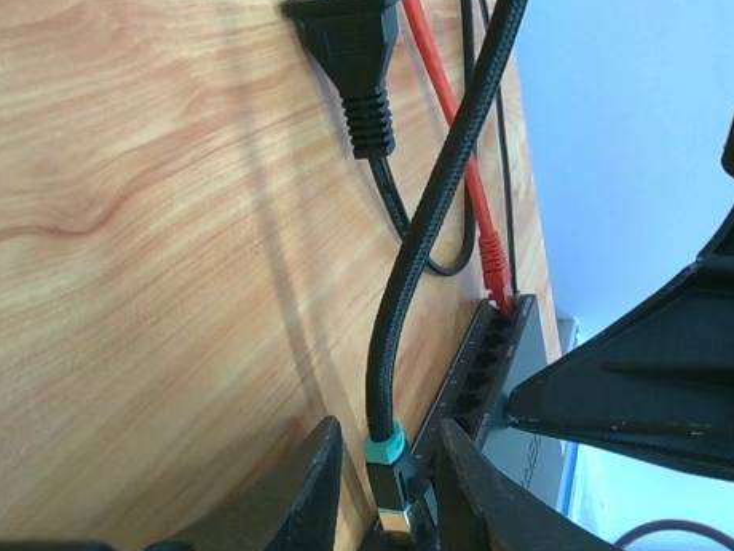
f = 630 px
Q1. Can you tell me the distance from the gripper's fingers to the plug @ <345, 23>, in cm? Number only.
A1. 10.1

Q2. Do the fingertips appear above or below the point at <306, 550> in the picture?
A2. above

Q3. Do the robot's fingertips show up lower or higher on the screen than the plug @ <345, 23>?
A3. lower

